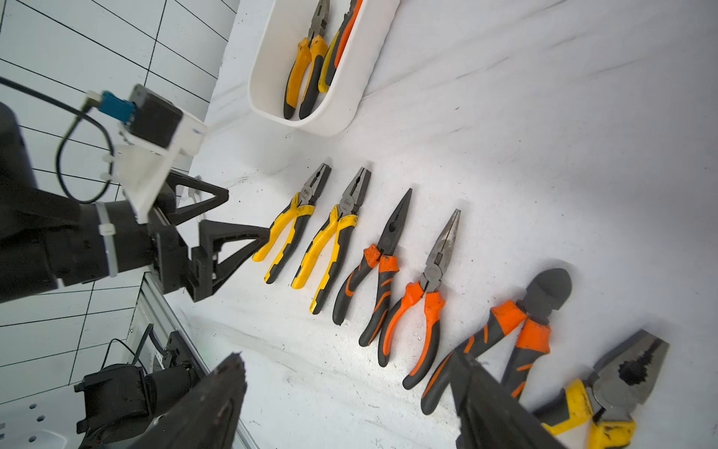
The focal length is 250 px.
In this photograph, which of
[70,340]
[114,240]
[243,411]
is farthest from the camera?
[70,340]

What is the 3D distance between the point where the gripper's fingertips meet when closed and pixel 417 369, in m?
0.17

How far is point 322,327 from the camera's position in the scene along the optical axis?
1.033 ft

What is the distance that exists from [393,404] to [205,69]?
70.2cm

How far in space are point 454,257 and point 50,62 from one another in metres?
0.67

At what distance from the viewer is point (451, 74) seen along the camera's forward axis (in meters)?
0.26

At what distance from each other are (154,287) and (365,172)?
589 millimetres

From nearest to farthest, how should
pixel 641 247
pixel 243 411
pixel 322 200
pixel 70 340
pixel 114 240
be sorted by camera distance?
1. pixel 641 247
2. pixel 114 240
3. pixel 322 200
4. pixel 243 411
5. pixel 70 340

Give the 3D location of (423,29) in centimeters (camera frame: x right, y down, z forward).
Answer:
(8.6, -20.8, 28.6)

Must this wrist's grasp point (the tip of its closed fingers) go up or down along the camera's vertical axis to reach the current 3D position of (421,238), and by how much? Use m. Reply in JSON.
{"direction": "up", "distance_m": 0.038}

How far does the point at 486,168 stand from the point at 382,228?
0.383ft

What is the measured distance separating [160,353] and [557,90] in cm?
68.7

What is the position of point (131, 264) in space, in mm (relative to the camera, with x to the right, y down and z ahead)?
(-206, 35, 239)

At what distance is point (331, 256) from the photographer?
302mm

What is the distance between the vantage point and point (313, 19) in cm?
36.3

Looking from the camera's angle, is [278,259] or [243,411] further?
[243,411]

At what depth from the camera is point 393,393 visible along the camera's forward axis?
25.7cm

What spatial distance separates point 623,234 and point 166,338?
0.71 metres

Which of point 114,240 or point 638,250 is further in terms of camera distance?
point 114,240

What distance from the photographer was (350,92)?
29.3 cm

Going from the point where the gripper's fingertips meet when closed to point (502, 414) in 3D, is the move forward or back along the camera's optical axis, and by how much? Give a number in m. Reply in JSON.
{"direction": "back", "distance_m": 0.028}

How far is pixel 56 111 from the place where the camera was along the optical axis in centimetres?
42.7

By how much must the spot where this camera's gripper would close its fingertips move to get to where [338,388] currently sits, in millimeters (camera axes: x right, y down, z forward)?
(-12, 128, 198)

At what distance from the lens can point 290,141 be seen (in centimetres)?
38.9

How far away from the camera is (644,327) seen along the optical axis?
17.0 centimetres

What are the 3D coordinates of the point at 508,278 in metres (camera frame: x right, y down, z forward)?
(0.137, 0.043, 0.215)

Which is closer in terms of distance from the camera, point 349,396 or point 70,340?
point 349,396
